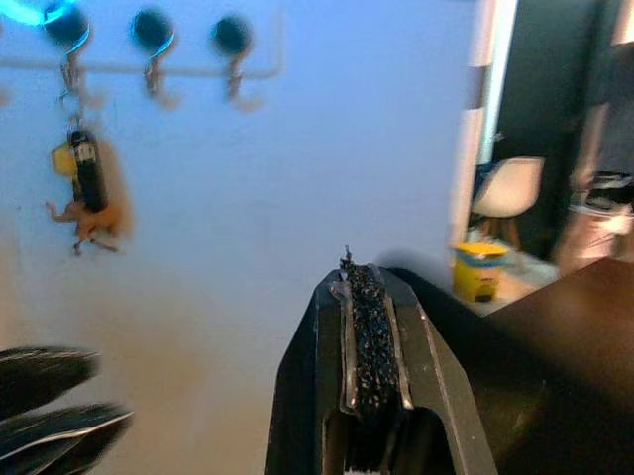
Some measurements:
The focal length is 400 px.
camera range to point x=277, y=35: 251 millimeters.
lens-to-point x=380, y=57 distance: 274 millimeters.
point x=68, y=381 z distance from camera: 169 millimeters.
point x=11, y=298 camera depth: 228 millimeters.
